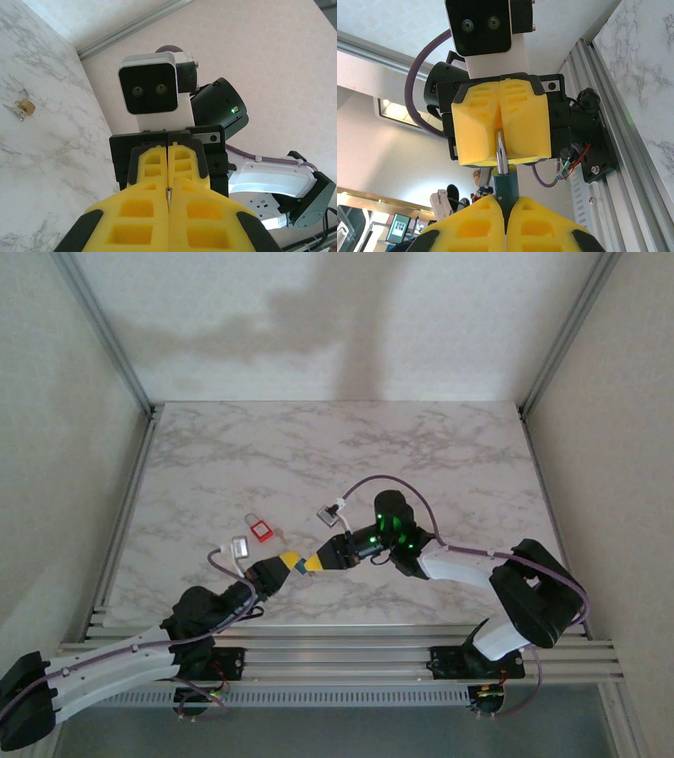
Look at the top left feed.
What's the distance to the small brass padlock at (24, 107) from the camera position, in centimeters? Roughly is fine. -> ~37cm
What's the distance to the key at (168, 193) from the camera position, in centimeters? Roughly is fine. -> ~8cm
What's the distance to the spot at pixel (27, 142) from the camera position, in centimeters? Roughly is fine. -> ~34cm
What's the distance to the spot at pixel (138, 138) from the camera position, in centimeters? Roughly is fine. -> ~17cm
